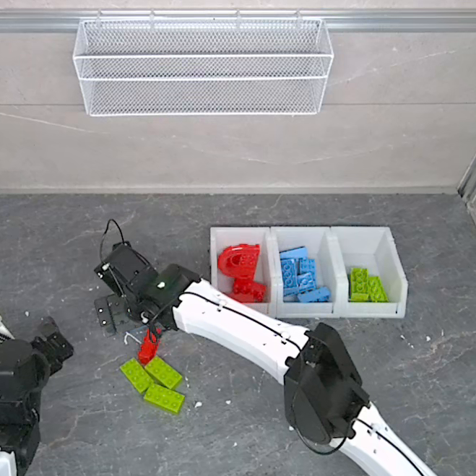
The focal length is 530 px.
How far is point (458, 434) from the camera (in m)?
0.876
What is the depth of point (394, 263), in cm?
101.7
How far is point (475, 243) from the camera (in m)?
1.143
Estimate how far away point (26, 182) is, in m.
1.251
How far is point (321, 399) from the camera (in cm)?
61.4
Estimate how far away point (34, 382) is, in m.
0.693
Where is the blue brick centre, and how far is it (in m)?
(292, 279), 1.005 m
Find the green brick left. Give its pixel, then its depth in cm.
(136, 374), 93.5 cm
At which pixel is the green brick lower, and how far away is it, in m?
(173, 401), 0.896 m
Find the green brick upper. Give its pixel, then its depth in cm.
(157, 367), 93.5 cm
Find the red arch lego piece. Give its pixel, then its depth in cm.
(239, 261), 104.5 cm
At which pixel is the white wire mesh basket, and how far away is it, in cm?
(280, 73), 89.9 cm
